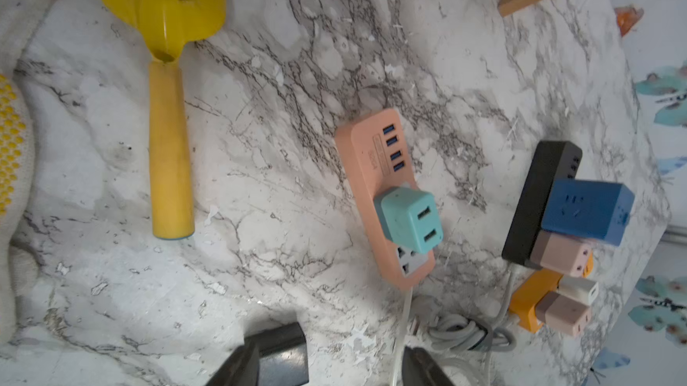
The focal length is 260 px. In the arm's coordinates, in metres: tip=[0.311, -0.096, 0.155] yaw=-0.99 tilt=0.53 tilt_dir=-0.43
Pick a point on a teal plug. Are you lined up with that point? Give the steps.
Teal plug: at (407, 208)
Spot straight below the gripper: (253, 242)
Offset right in the picture ≈ 0.096 m
Offset up in the picture ≈ 0.033 m
Picture right, in the arm's axes = (cos(yaw), sin(yaw)) = (cos(-0.99), sin(-0.99)) = (0.549, -0.836)
Picture up, in the arm's axes = (-sin(yaw), cos(yaw)) = (0.836, 0.549)
Move = offset right · picture right + offset up · picture up = 0.096 · (0.549, -0.836) + 0.033 · (0.836, 0.549) = (0.080, -0.062) m
Goal = tip + move = (0.311, -0.096) + (0.080, -0.062) = (0.391, -0.158) m
Distance to move = √(0.080² + (-0.062)²) = 0.101 m
Lined up (within 0.02 m)? 0.101 ≥ 0.02, so no
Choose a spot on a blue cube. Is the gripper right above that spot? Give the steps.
Blue cube: at (588, 207)
Spot straight below the gripper: (253, 242)
Offset right in the picture ≈ 0.345 m
Offset up in the picture ≈ 0.015 m
Picture right, in the arm's axes = (cos(yaw), sin(yaw)) = (cos(-0.99), sin(-0.99)) = (0.549, -0.836)
Picture up, in the arm's axes = (-sin(yaw), cos(yaw)) = (0.836, 0.549)
Move = offset right · picture right + offset up · picture up = 0.345 · (0.549, -0.836) + 0.015 · (0.836, 0.549) = (0.202, -0.280) m
Goal = tip + move = (0.311, -0.096) + (0.202, -0.280) = (0.513, -0.376) m
Distance to move = √(0.202² + (-0.280)²) = 0.345 m
Lined up (within 0.02 m)? 0.345 ≥ 0.02, so no
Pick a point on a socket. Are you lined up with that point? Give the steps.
Socket: at (557, 156)
Spot straight below the gripper: (253, 242)
Offset right in the picture ≈ 0.370 m
Offset up in the picture ≈ 0.066 m
Picture right, in the arm's axes = (cos(yaw), sin(yaw)) = (cos(-0.99), sin(-0.99)) = (0.549, -0.836)
Picture up, in the arm's axes = (-sin(yaw), cos(yaw)) = (0.836, 0.549)
Move = offset right · picture right + offset up · picture up = 0.370 · (0.549, -0.836) + 0.066 · (0.836, 0.549) = (0.258, -0.273) m
Goal = tip + move = (0.311, -0.096) + (0.258, -0.273) = (0.569, -0.369) m
Distance to move = √(0.258² + (-0.273)²) = 0.376 m
Lined up (within 0.02 m)? 0.376 ≥ 0.02, so no
